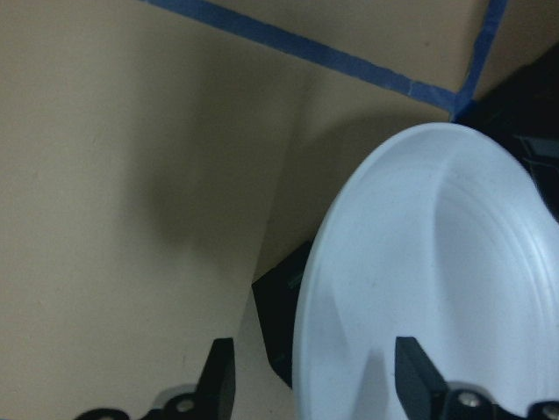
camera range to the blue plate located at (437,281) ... 20.7 cm
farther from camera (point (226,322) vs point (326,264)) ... point (226,322)
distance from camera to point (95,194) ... 20.0 cm
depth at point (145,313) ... 21.7 cm
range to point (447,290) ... 21.0 cm
